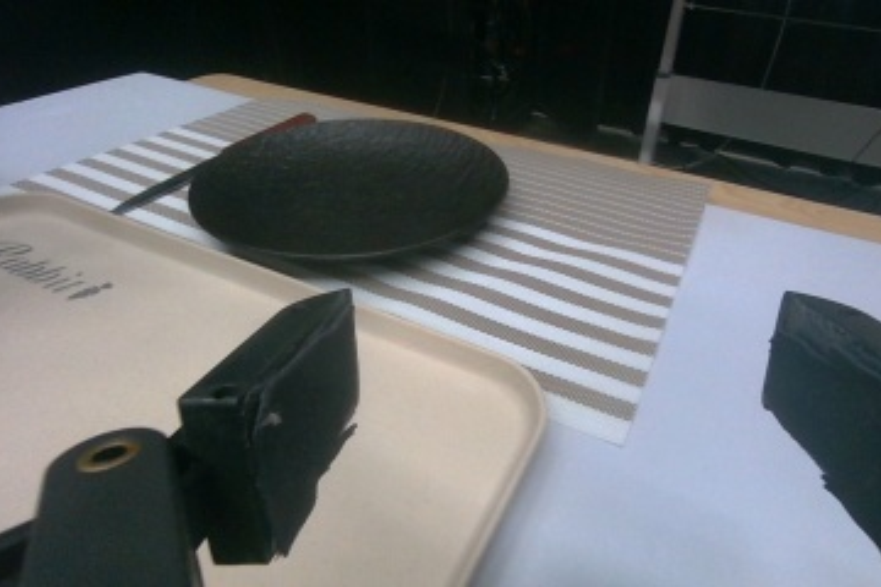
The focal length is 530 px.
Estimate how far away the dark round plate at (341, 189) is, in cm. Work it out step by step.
True size ≈ 20.0 cm
Edge pixels: (192, 189), (505, 189)
Size in pixels = 505 - 192 = 313 px
Distance from the camera = focal length · true size / size in pixels = 530 · 20.0 / 313 = 33.9 cm
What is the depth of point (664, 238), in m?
0.360
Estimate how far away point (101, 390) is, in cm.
23.0
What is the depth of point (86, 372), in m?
0.237
